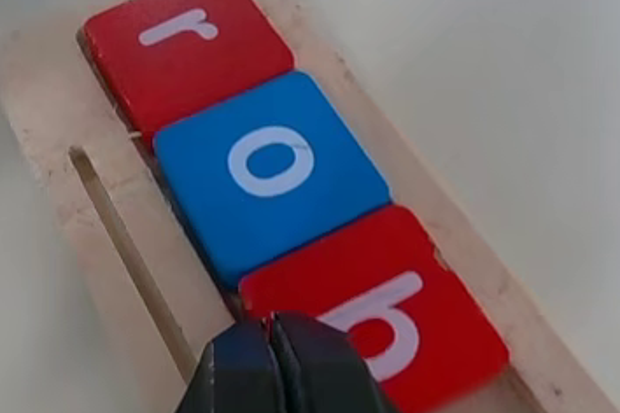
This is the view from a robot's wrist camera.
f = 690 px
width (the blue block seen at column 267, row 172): 0.032m
